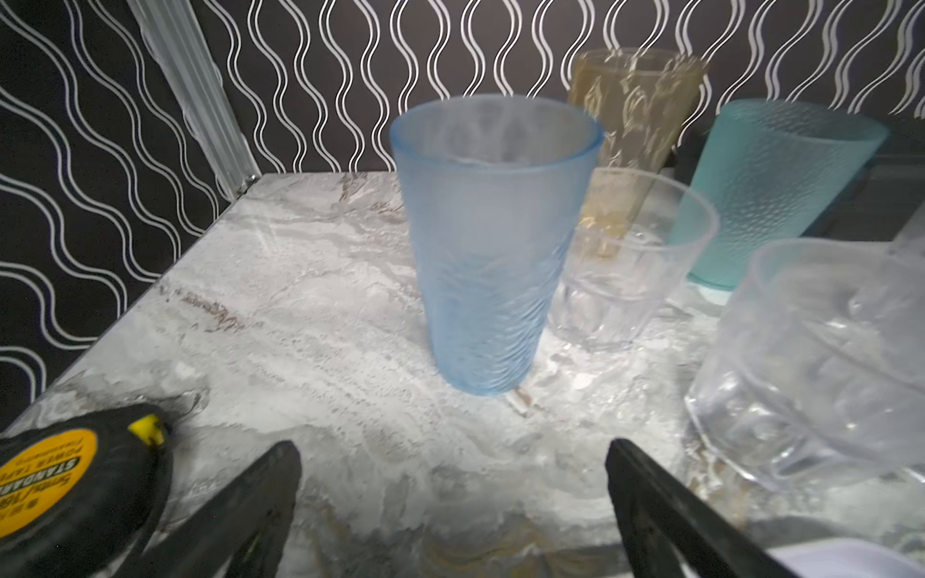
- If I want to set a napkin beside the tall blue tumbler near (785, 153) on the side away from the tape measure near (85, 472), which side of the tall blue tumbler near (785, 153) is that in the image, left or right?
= right
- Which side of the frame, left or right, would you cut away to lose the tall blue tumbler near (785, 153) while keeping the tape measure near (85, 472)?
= right
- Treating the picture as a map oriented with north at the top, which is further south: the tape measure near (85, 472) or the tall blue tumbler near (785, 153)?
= the tape measure
